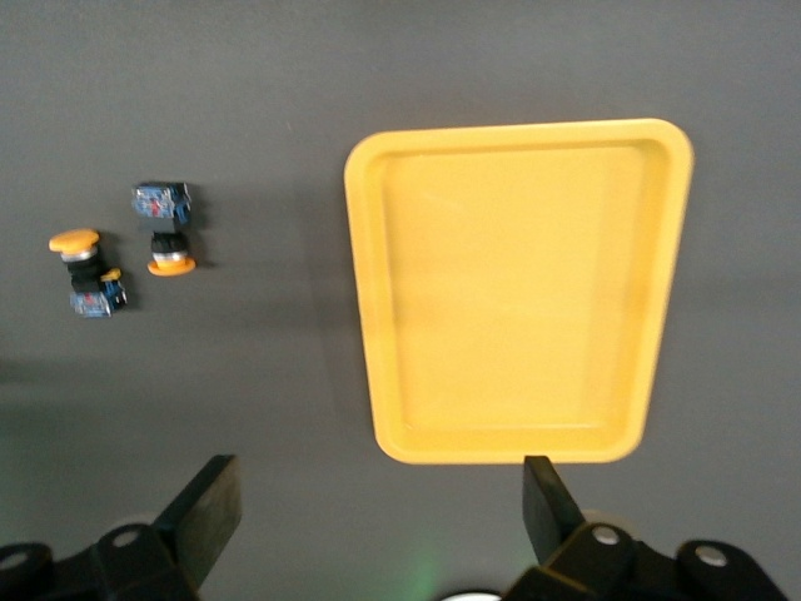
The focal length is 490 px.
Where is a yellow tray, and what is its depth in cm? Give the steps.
Pixel: (516, 247)
Edge pixels: (359, 303), (669, 287)
Size in the image = √((669 − 359)² + (303 − 287)²) = 310 px
Actual size ≈ 26.6 cm
Distance from the camera = focal length × actual size / size in the image = 490 × 26.6 / 310 = 42.0 cm
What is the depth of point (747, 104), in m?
0.370
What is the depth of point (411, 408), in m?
0.517
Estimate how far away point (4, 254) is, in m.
0.474
